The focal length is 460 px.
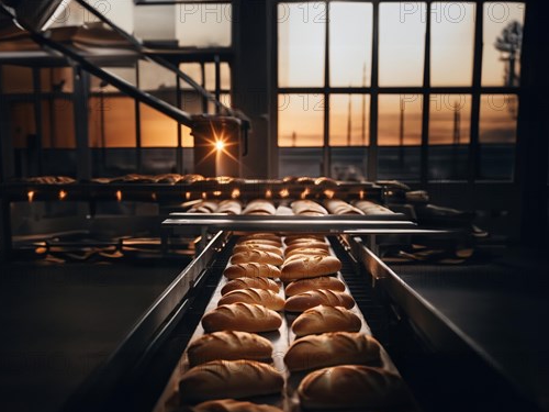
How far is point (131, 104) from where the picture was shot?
8631mm

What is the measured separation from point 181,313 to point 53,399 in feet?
4.48

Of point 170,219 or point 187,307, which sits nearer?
point 187,307

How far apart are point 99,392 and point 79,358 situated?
2.43m

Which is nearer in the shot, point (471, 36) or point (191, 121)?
point (191, 121)

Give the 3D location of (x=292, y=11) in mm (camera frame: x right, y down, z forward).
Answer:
(299, -3184, 7483)

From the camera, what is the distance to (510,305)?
4222 millimetres

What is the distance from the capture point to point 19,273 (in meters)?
5.31

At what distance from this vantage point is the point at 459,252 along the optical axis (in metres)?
6.18

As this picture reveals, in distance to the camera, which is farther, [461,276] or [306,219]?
[461,276]

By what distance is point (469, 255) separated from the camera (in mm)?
6155

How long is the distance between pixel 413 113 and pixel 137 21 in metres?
5.05

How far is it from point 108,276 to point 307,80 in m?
4.39

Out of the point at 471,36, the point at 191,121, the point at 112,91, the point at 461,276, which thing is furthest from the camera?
the point at 112,91

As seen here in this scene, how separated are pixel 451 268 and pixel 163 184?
12.8ft

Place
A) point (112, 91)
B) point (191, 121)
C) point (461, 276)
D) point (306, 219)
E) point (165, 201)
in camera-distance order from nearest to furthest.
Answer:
point (306, 219) → point (191, 121) → point (165, 201) → point (461, 276) → point (112, 91)

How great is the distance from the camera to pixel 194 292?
1962mm

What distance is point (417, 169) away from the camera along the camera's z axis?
39.8 m

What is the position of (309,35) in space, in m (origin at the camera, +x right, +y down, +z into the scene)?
(0.56, -2.77, 7.42)

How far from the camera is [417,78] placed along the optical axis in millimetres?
7445

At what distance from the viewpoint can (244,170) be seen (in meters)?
7.36

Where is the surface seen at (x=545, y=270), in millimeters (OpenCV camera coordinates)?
(3404, 815, 5648)

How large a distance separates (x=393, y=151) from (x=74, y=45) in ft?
159
